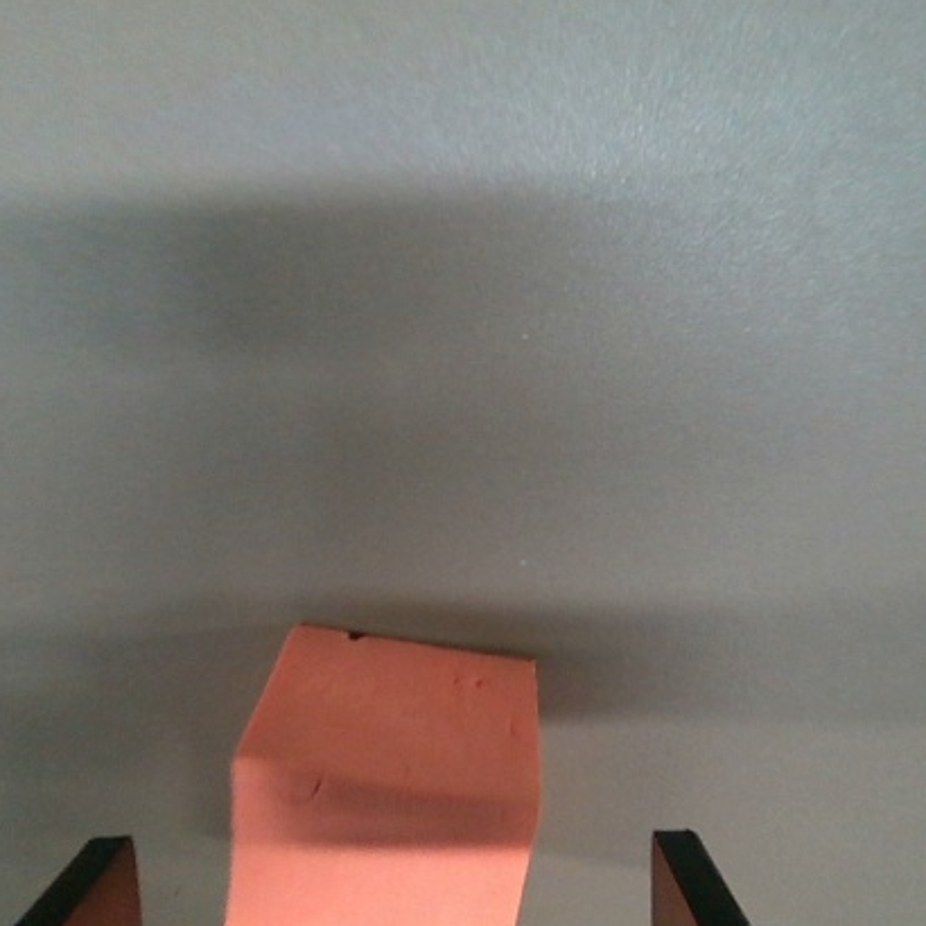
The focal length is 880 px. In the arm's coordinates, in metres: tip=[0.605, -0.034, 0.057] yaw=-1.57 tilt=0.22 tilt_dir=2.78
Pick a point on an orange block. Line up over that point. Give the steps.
Orange block: pixel (387, 852)
Spot straight below the gripper: (404, 822)
Error right in the picture ≈ -0.004 m
Error up in the picture ≈ -0.007 m
Picture right, in the arm's axes = (cos(yaw), sin(yaw)) = (cos(-1.57), sin(-1.57)) = (0.001, -1.000)
Picture up, in the arm's axes = (-sin(yaw), cos(yaw)) = (1.000, 0.001)
Move = error right × picture right + error up × picture up = -0.004 × (0.001, -1.000) + (-0.007) × (1.000, 0.001) = (-0.007, 0.004) m
New position = tip + move = (0.605, -0.034) + (-0.007, 0.004) = (0.598, -0.030) m
Distance to move = √((-0.007)² + 0.004²) = 0.008 m
Already lined up (within 0.02 m)? 0.008 < 0.02, so yes
